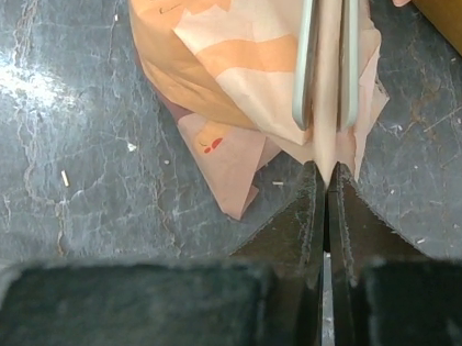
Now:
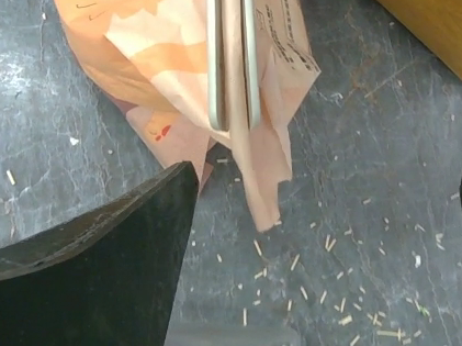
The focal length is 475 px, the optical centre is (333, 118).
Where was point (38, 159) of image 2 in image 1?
[94, 163]
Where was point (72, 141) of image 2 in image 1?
[130, 146]
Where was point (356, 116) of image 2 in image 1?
[414, 151]
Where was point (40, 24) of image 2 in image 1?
[111, 25]
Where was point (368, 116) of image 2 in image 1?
[426, 152]
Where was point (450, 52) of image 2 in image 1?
out of view
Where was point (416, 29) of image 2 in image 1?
out of view
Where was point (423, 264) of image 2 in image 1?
out of view
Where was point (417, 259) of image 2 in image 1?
out of view
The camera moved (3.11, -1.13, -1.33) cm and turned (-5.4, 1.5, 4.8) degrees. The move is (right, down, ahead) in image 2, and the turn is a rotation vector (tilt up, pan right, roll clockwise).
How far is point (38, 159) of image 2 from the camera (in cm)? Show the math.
Same point in image 1: (94, 163)
Lens distortion: small
Corrected for the turn = (94, 163) rotated by (5.4, -1.5, -4.8) degrees = (83, 139)
Parallax in x = 83 − 38 = 45 px
Pixels from centre = 83 − 333 = -250 px
Depth = (focal length × move right − pixels from centre × move ahead) / parallax = (475 × 3.11 − (-250) × (-1.33)) / 45 = (1477.25 − 332.5) / 45 = 1144.75 / 45 = 25.4 cm
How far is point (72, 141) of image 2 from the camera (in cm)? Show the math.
Same point in image 1: (130, 146)
Lens distortion: small
Corrected for the turn = (130, 146) rotated by (5.4, -1.5, -4.8) degrees = (117, 119)
Parallax in x = 117 − 72 = 45 px
Pixels from centre = 117 − 333 = -216 px
Depth = (focal length × move right − pixels from centre × move ahead) / parallax = (475 × 3.11 − (-216) × (-1.33)) / 45 = (1477.25 − 287.28) / 45 = 1189.97 / 45 = 26.4 cm
